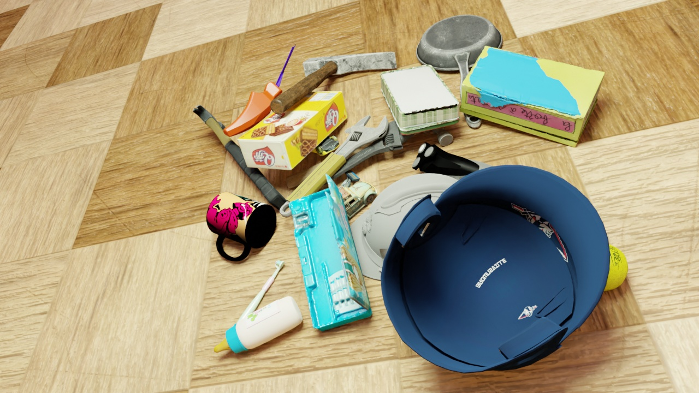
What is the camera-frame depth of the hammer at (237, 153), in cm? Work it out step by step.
Opposite edges: (198, 106), (284, 208)
Physical size across the line of sight ≈ 27.6 cm
Size in pixels = √((284 - 198)² + (208 - 106)²) = 133 px
Focal length ≈ 500 px
Distance = focal length · physical size / size in pixels = 500 · 27.6 / 133 = 103.8 cm
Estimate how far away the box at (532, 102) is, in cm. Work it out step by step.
Opposite edges: (463, 78), (589, 115)
Physical size across the line of sight ≈ 23.8 cm
Size in pixels = √((589 - 463)² + (115 - 78)²) = 131 px
Distance = focal length · physical size / size in pixels = 500 · 23.8 / 131 = 90.8 cm
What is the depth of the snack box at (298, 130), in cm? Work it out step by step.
Opposite edges: (247, 166), (342, 92)
Physical size across the line of sight ≈ 23.9 cm
Size in pixels = √((342 - 247)² + (166 - 92)²) = 120 px
Distance = focal length · physical size / size in pixels = 500 · 23.9 / 120 = 99.6 cm
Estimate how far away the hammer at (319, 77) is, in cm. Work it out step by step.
Opposite edges: (270, 104), (394, 52)
Physical size across the line of sight ≈ 28.1 cm
Size in pixels = √((394 - 270)² + (104 - 52)²) = 134 px
Distance = focal length · physical size / size in pixels = 500 · 28.1 / 134 = 104.9 cm
